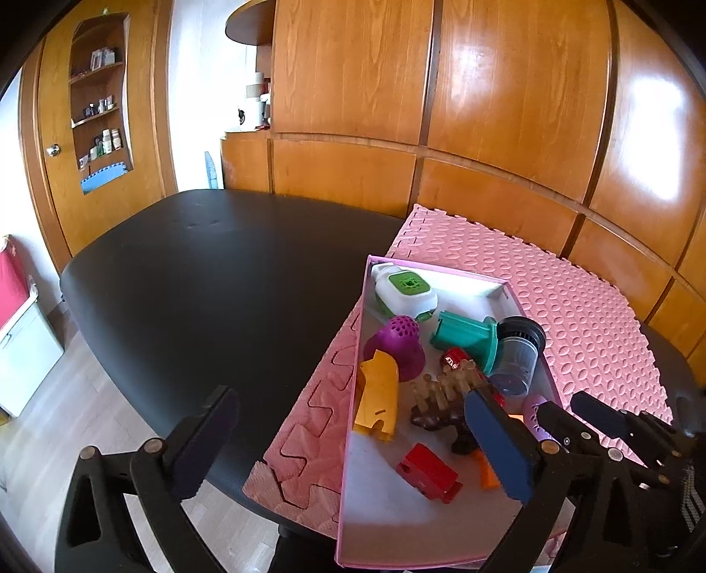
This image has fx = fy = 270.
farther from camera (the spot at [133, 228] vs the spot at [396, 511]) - The spot at [133, 228].
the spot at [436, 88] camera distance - 38.7 centimetres.
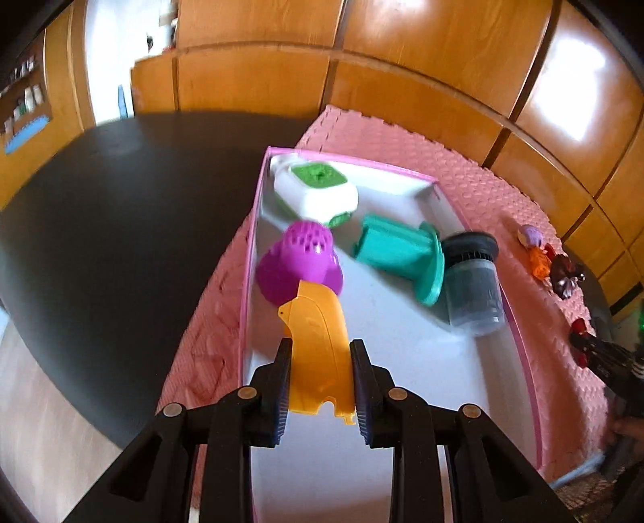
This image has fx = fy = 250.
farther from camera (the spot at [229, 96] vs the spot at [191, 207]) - The spot at [229, 96].
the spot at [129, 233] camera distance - 18.8 centimetres.
